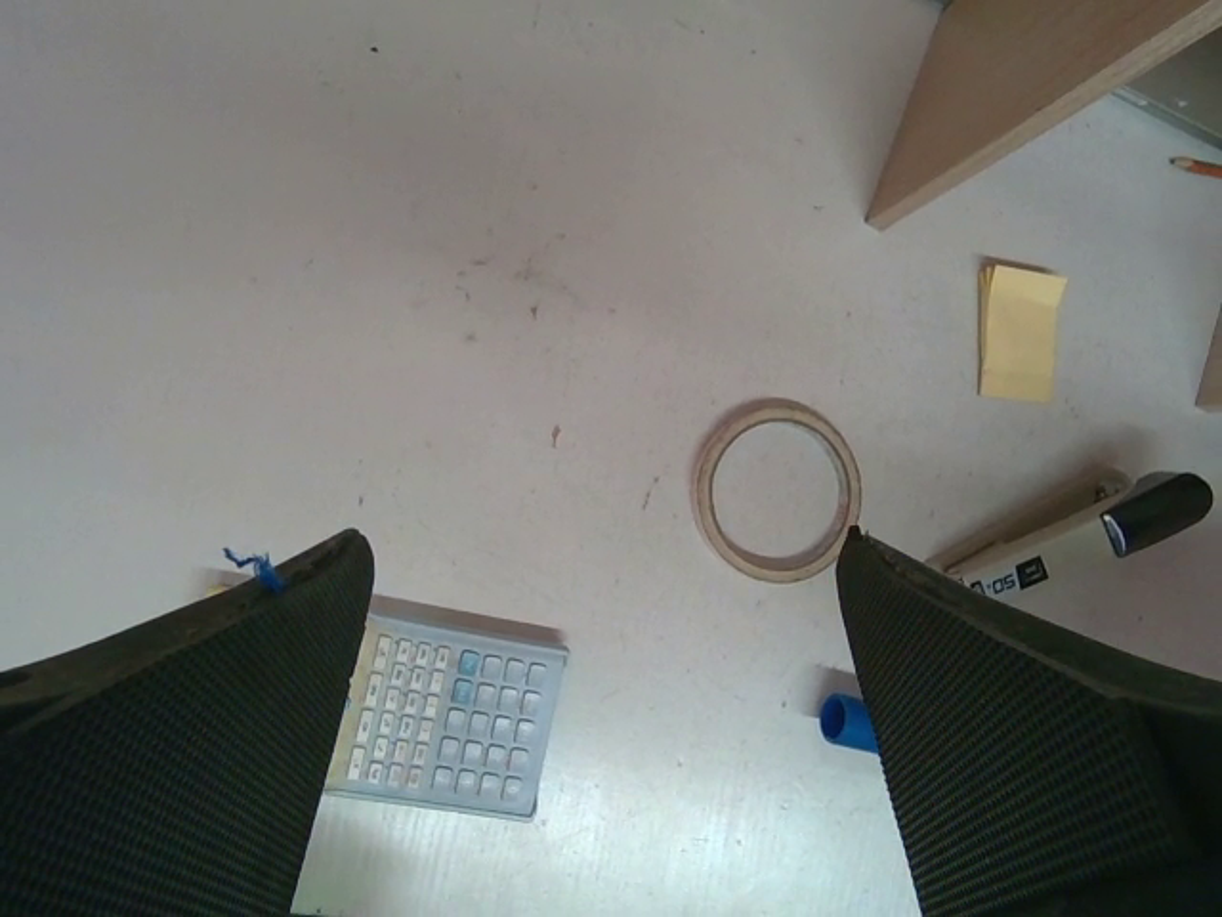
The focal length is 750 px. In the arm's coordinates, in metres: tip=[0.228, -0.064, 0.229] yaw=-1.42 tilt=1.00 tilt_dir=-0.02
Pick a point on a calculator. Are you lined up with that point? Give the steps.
Calculator: at (451, 705)
Spot straight below the gripper: (492, 538)
Gap right in the picture ≈ -0.019 m
Gap up in the picture ≈ -0.076 m
Picture right, in the arm's axes = (cos(yaw), sin(yaw)) = (cos(-1.42), sin(-1.42)) = (0.150, -0.989)
Picture up, in the arm's axes = (-sin(yaw), cos(yaw)) = (0.989, 0.150)
Move = gap right × picture right + gap up × picture up = -0.019 × (0.150, -0.989) + (-0.076) × (0.989, 0.150) = (-0.078, 0.007) m
New position = tip + move = (0.228, -0.064) + (-0.078, 0.007) = (0.150, -0.057) m
Length of the move = √((-0.078)² + 0.007²) = 0.078 m
Lined up (within 0.02 m)? 0.078 ≥ 0.02, so no
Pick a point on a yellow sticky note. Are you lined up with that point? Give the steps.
Yellow sticky note: at (1020, 300)
Spot straight below the gripper: (492, 538)
Gap right in the picture ≈ 0.303 m
Gap up in the picture ≈ 0.137 m
Picture right, in the arm's axes = (cos(yaw), sin(yaw)) = (cos(-1.42), sin(-1.42)) = (0.150, -0.989)
Picture up, in the arm's axes = (-sin(yaw), cos(yaw)) = (0.989, 0.150)
Move = gap right × picture right + gap up × picture up = 0.303 × (0.150, -0.989) + 0.137 × (0.989, 0.150) = (0.181, -0.279) m
New position = tip + move = (0.228, -0.064) + (0.181, -0.279) = (0.409, -0.343) m
Length of the move = √(0.181² + (-0.279)²) = 0.333 m
Lined up (within 0.02 m)? 0.333 ≥ 0.02, so no
